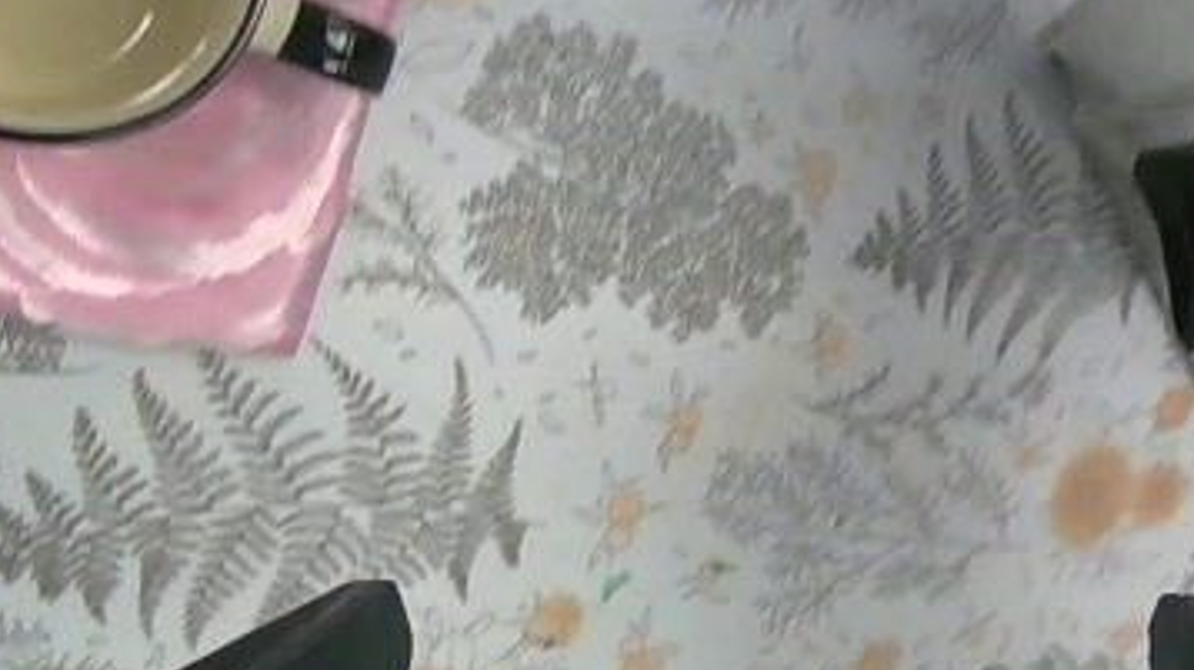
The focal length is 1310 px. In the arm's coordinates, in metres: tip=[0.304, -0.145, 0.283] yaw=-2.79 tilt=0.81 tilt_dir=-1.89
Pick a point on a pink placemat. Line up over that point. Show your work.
Pink placemat: at (178, 231)
Where the gripper would land: (276, 308)
Offset right in the image ≈ -0.023 m
Offset up in the image ≈ 0.022 m
Image right, in the arm's axes = (cos(yaw), sin(yaw)) = (cos(-2.79), sin(-2.79)) = (-0.939, -0.344)
Image up, in the arm's axes = (-sin(yaw), cos(yaw)) = (0.344, -0.939)
Move = offset right × image right + offset up × image up = -0.023 × (-0.939, -0.344) + 0.022 × (0.344, -0.939) = (0.029, -0.013) m
New position = tip + move = (0.304, -0.145) + (0.029, -0.013) = (0.333, -0.158) m
Length of the move = √(0.029² + (-0.013)²) = 0.032 m
Lined up before moving (within 0.02 m)? 0.032 ≥ 0.02, so no
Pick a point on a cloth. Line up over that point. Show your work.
Cloth: at (738, 388)
Where the gripper would land: (276, 308)
Offset right in the image ≈ 0.151 m
Offset up in the image ≈ -0.042 m
Image right, in the arm's axes = (cos(yaw), sin(yaw)) = (cos(-2.79), sin(-2.79)) = (-0.939, -0.344)
Image up, in the arm's axes = (-sin(yaw), cos(yaw)) = (0.344, -0.939)
Move = offset right × image right + offset up × image up = 0.151 × (-0.939, -0.344) + (-0.042) × (0.344, -0.939) = (-0.156, -0.013) m
New position = tip + move = (0.304, -0.145) + (-0.156, -0.013) = (0.148, -0.158) m
Length of the move = √((-0.156)² + (-0.013)²) = 0.157 m
Lined up before moving (within 0.02 m)? 0.157 ≥ 0.02, so no
